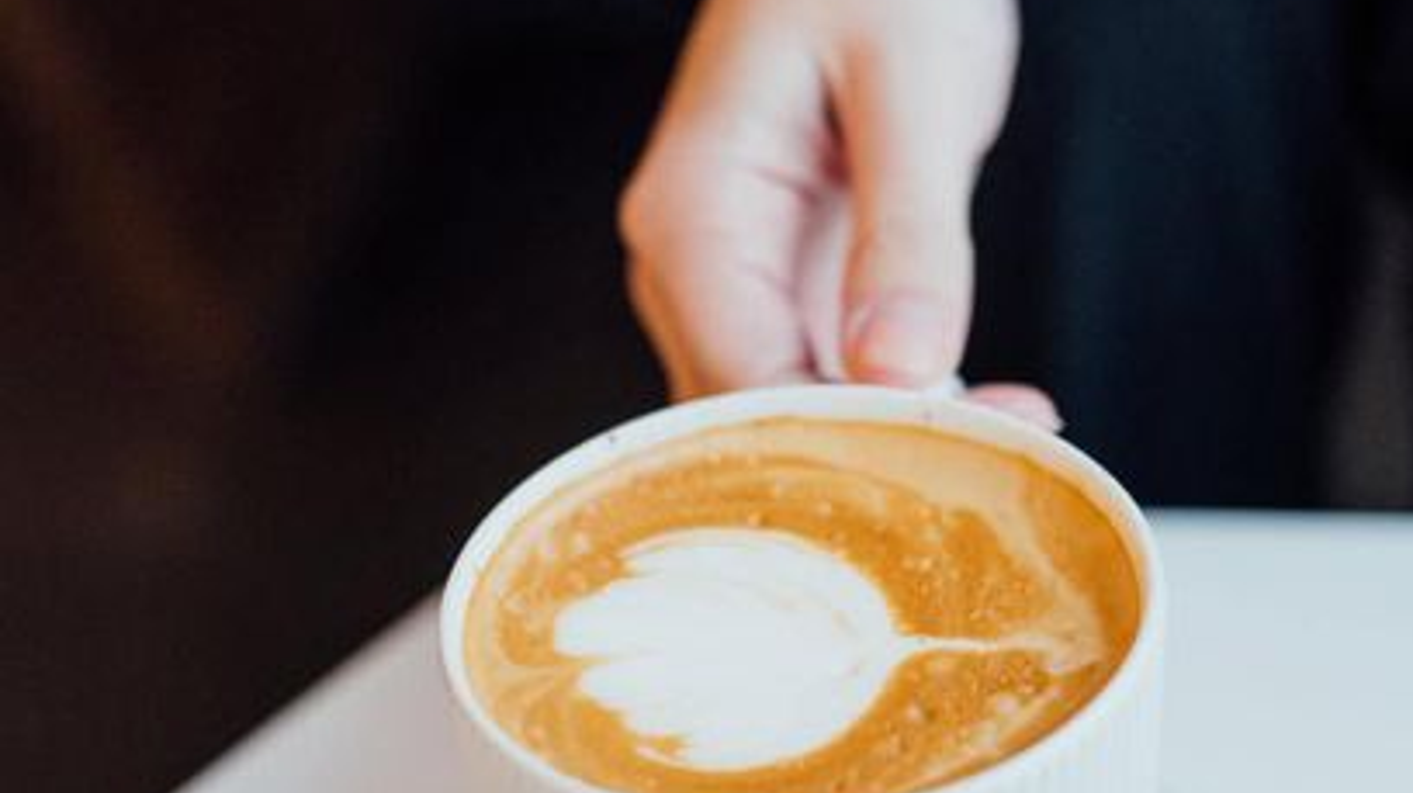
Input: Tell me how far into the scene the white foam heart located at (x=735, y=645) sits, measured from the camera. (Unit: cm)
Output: 51.7
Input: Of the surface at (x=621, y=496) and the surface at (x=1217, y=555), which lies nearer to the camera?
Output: surface at (x=621, y=496)
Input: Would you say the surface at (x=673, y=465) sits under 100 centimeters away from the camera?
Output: Yes
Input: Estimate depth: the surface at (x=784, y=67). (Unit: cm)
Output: 65.7
